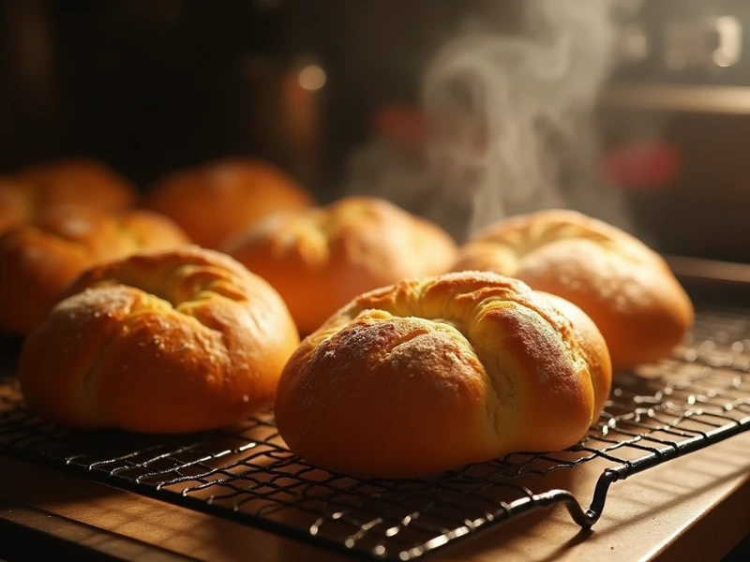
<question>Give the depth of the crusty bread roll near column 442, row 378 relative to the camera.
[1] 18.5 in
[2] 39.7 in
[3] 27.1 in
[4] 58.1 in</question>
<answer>1</answer>
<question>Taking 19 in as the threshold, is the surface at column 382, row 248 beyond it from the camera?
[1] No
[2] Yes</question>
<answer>2</answer>
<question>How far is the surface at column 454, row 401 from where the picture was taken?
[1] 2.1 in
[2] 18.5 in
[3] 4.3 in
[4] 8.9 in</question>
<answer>2</answer>
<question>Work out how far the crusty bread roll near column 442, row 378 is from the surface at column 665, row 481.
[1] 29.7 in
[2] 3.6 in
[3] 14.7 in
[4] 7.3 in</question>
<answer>2</answer>
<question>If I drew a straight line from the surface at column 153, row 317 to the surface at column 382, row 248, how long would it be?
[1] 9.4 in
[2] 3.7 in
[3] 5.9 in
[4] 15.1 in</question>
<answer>3</answer>
